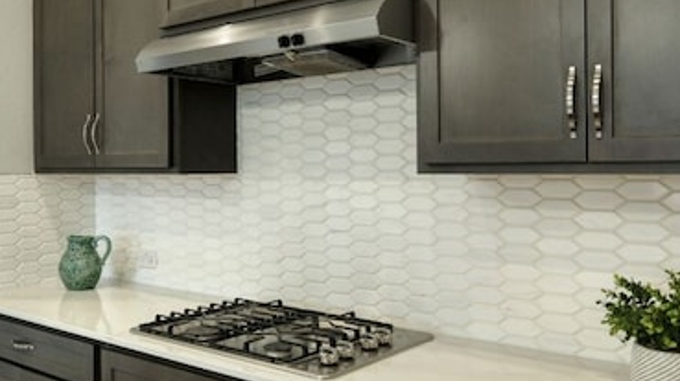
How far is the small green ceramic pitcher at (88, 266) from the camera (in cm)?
281.2
